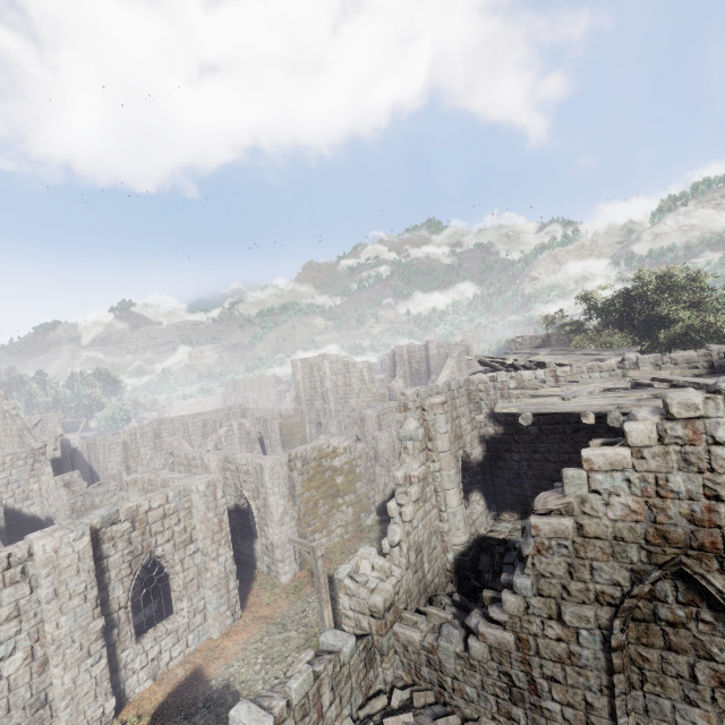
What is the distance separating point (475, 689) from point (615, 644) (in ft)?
11.3

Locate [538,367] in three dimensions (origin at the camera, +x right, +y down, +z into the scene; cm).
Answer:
(907, 26, 1867)

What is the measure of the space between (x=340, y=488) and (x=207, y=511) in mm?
8317

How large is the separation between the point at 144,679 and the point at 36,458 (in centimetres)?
2119

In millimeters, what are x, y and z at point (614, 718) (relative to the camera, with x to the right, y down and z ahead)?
(4582, 6477, 6590)

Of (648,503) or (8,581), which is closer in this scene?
(648,503)

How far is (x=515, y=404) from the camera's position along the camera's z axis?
1186 cm

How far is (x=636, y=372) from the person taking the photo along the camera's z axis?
45.1 ft

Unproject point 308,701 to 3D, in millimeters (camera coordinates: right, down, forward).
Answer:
(-1066, 6723, 7184)

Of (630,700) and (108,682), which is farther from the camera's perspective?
(108,682)

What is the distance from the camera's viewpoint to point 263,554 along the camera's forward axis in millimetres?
19438

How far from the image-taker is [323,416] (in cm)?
4416

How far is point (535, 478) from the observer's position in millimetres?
16438

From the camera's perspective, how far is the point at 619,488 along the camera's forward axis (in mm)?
6371

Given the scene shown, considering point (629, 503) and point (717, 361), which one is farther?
point (717, 361)

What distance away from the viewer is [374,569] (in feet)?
34.0

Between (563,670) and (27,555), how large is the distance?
1431 cm

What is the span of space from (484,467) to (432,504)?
5.91 metres

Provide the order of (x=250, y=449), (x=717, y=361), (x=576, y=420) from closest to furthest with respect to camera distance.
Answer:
(x=717, y=361), (x=576, y=420), (x=250, y=449)

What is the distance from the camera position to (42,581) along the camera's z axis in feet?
35.1

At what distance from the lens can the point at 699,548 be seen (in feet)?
19.2

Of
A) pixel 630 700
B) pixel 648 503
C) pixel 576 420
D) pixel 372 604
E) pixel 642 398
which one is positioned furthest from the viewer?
pixel 576 420

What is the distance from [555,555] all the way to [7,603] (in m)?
14.5
